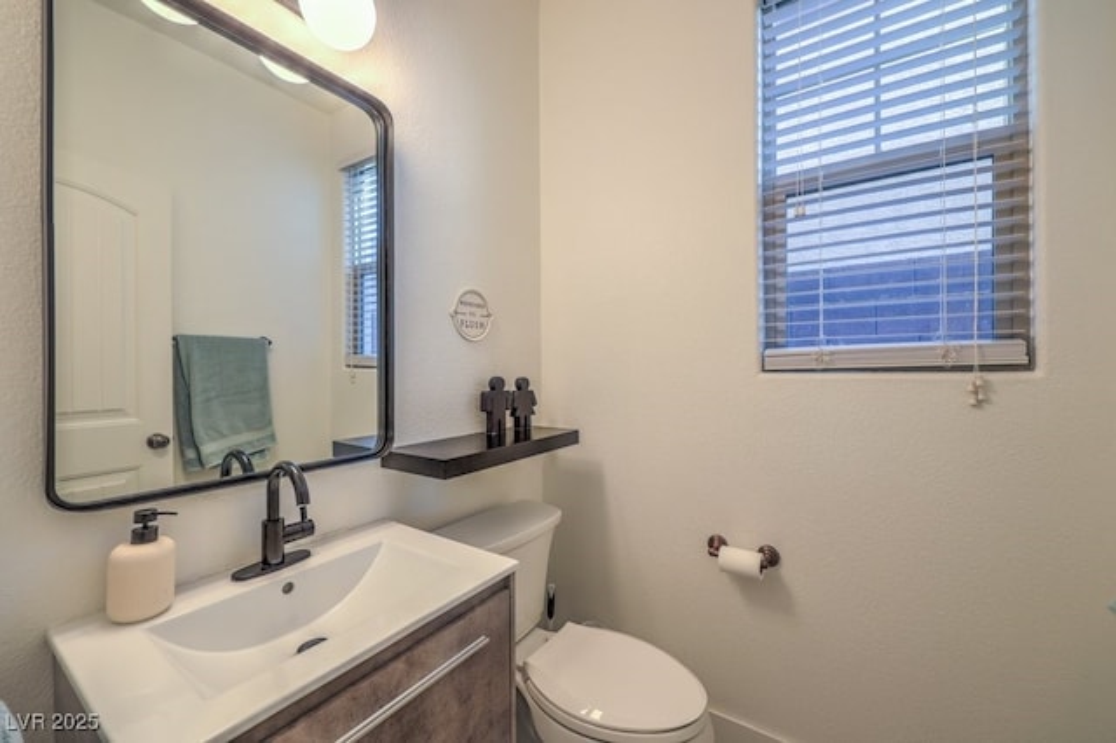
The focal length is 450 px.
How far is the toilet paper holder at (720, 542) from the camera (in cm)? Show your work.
Edge pixels: (706, 545), (780, 560)
Real size ≈ 22.0 cm
Size in pixels = sqrt((780 - 706)^2 + (560 - 545)^2) = 76 px
Distance from the camera = focal length * real size / size in pixels = 450 * 22.0 / 76 = 130.3 cm
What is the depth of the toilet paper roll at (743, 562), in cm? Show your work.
Edge pixels: (716, 561), (765, 570)
Real size ≈ 14.0 cm
Size in pixels = sqrt((765 - 716)^2 + (570 - 561)^2) = 50 px
Distance from the camera = focal length * real size / size in pixels = 450 * 14.0 / 50 = 126.0 cm
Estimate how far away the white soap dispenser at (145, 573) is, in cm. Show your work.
Edge pixels: (142, 508), (139, 622)
Real size ≈ 18.2 cm
Size in pixels = sqrt((142 - 139)^2 + (622 - 508)^2) = 114 px
Distance from the camera = focal length * real size / size in pixels = 450 * 18.2 / 114 = 71.8 cm
